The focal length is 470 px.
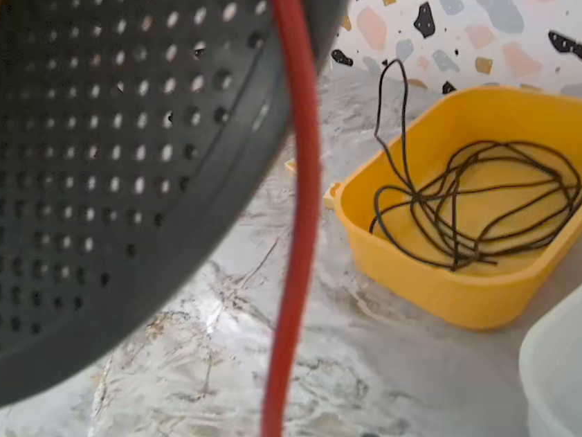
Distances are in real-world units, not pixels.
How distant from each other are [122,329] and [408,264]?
310mm

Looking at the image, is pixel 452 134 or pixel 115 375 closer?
pixel 115 375

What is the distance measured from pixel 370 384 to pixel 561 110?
30.3 centimetres

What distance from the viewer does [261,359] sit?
39.0 cm

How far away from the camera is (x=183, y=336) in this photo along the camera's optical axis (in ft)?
1.37

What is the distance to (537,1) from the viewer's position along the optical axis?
525 millimetres

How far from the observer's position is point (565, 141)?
0.49 m

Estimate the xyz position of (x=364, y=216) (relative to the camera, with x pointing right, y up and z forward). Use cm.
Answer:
(6.2, 0.3, 44.8)

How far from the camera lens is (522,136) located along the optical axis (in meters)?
0.52

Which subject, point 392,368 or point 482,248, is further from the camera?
point 482,248

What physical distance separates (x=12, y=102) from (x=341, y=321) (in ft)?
1.17

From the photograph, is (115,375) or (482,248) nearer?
(115,375)

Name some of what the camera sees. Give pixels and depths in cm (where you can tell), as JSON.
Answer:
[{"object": "yellow tub", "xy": [486, 301], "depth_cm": 35.0}, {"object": "coiled black wire", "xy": [479, 194]}, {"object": "red cable", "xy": [307, 185]}]

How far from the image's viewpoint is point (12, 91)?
75 mm

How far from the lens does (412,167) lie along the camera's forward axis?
1.627 ft

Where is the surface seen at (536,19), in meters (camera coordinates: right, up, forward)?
(0.250, 0.198, 0.534)

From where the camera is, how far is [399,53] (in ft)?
2.28
